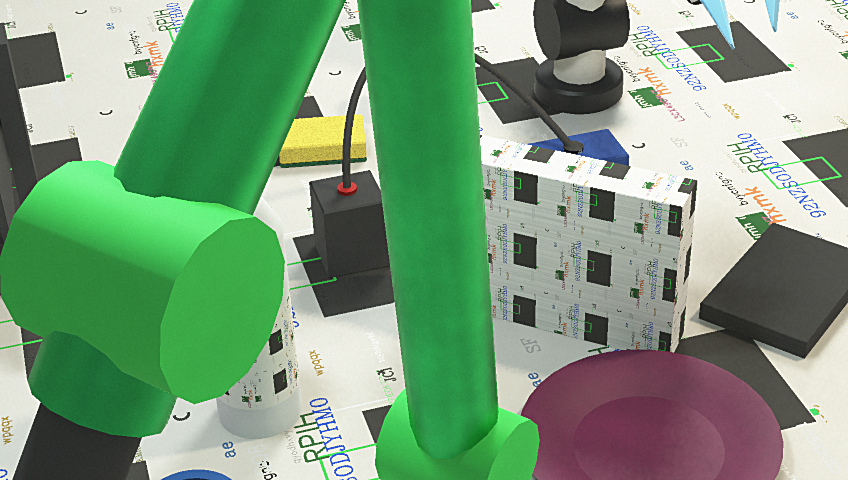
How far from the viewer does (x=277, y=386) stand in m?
1.472

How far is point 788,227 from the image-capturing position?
68.39 inches

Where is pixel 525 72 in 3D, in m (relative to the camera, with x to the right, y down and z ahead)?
(0.147, -0.243, 2.112)

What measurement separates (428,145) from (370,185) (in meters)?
0.735

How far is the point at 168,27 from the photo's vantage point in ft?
7.430

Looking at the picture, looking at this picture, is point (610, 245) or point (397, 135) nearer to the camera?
point (397, 135)

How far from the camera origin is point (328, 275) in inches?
67.67

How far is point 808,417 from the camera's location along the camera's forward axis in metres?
1.502

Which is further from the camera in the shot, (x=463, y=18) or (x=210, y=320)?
(x=463, y=18)

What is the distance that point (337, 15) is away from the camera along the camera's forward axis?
2.573 feet

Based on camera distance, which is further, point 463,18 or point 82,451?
point 463,18

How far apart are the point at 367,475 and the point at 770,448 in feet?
1.311

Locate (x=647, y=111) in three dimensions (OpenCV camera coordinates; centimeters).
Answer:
(30.8, -17.7, 201.2)

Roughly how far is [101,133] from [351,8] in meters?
0.489

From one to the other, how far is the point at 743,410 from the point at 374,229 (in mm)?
475

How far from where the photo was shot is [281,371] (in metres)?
1.466

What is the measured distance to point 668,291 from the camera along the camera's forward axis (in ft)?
5.009

